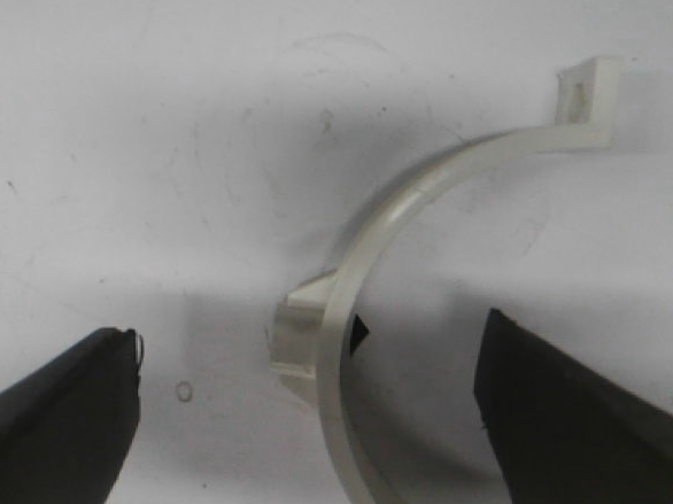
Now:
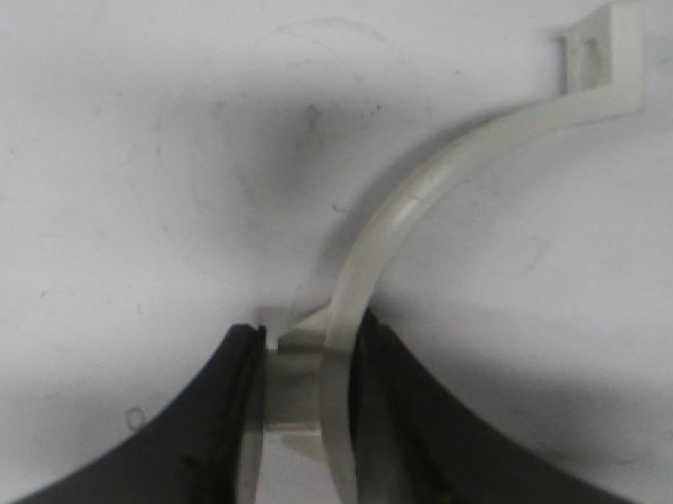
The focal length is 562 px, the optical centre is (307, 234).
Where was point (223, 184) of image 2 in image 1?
[252, 180]
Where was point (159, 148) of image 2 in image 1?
[196, 152]
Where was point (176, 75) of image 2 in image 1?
[209, 88]
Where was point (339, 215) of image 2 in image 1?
[354, 204]
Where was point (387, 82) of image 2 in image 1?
[392, 85]
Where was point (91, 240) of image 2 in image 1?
[141, 233]
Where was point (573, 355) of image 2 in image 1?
[569, 321]
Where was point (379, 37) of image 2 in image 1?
[383, 47]
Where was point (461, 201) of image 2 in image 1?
[461, 187]
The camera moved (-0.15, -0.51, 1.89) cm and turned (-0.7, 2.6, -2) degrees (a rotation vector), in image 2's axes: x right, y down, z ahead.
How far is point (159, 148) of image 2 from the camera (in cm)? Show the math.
Match in image 1: (196, 152)
Lens distortion: small
With the camera's turn undone = (196, 152) rotated by (0.7, -2.6, 2) degrees = (172, 140)
Parallax in x = 172 - 159 = 13 px
Pixels from centre = 172 - 307 = -135 px
Depth = (focal length * move right - pixels from centre * move ahead) / parallax = (562 * (-0.15) - (-135) * 1.89) / 13 = (-84.3 - (-255.15)) / 13 = 170.85 / 13 = 13.1 cm
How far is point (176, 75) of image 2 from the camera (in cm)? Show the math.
Match in image 1: (209, 88)
Lens distortion: small
With the camera's turn undone = (209, 88) rotated by (0.7, -2.6, 2) degrees = (187, 75)
Parallax in x = 187 - 176 = 11 px
Pixels from centre = 187 - 307 = -120 px
Depth = (focal length * move right - pixels from centre * move ahead) / parallax = (562 * (-0.15) - (-120) * 1.89) / 11 = (-84.3 - (-226.8)) / 11 = 142.5 / 11 = 13.0 cm
